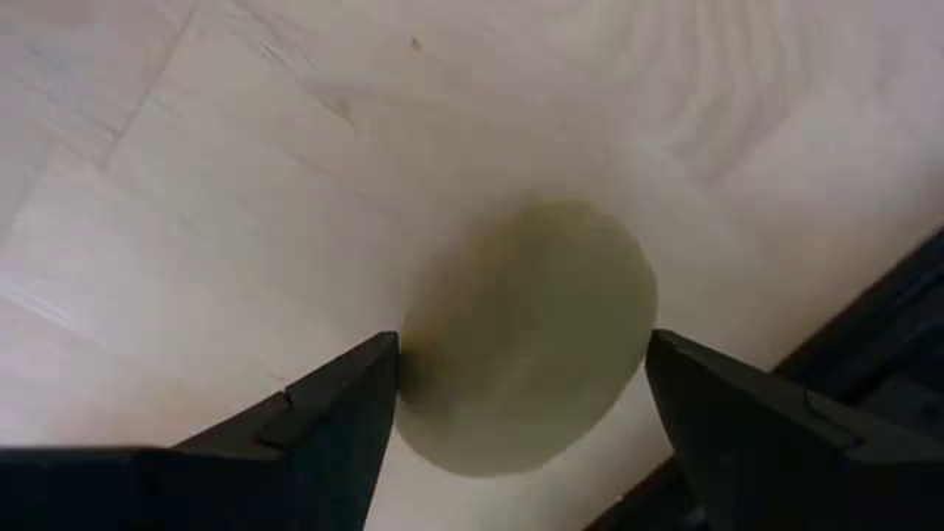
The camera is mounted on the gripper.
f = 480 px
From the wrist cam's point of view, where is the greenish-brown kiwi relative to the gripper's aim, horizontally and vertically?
0.3 centimeters right, then 0.1 centimeters up.
